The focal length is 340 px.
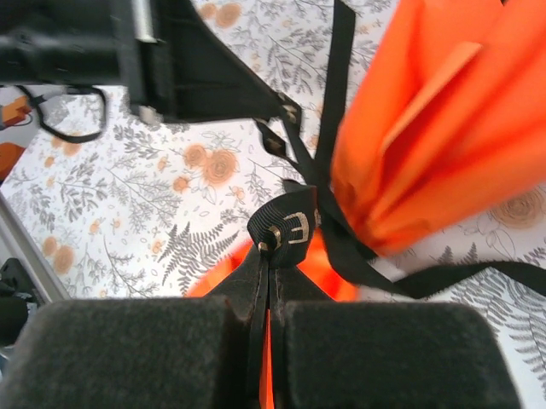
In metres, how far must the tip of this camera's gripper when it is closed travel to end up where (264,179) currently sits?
0.22

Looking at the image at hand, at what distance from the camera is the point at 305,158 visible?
0.827 ft

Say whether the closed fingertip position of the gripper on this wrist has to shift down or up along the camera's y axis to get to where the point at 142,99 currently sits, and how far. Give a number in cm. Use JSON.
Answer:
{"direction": "up", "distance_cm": 8.1}

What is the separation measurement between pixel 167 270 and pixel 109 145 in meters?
0.22

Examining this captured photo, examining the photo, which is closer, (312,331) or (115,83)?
(312,331)

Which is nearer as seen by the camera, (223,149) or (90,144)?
(223,149)

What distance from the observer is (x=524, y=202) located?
0.871ft

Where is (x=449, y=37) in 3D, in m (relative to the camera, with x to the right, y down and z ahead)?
(0.129, -0.123, 0.246)

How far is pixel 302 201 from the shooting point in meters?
0.12

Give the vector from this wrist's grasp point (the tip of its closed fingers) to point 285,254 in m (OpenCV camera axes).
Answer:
(0.005, -0.002, -0.038)

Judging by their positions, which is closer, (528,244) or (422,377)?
(422,377)

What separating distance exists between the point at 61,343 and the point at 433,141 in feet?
0.76

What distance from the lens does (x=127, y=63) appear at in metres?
0.19

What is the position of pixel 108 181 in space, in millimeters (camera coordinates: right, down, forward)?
(-231, -30, 465)

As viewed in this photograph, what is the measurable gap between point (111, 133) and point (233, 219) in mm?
259

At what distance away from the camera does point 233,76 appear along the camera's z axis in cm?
22.7

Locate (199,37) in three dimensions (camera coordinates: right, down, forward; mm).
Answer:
(-47, -104, 208)

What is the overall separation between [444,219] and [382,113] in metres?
0.09

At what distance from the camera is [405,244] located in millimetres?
254

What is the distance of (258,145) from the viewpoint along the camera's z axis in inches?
14.95

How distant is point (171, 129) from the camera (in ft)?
1.45

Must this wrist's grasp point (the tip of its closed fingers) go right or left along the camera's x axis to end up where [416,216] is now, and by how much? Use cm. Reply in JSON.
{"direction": "right", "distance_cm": 10.0}

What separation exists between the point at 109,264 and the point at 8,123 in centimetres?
38.2

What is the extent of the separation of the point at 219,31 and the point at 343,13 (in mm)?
170

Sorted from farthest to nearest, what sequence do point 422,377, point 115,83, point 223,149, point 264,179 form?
point 223,149 > point 264,179 > point 115,83 > point 422,377

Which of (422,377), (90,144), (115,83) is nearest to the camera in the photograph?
(422,377)

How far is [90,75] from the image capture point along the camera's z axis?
20.3cm
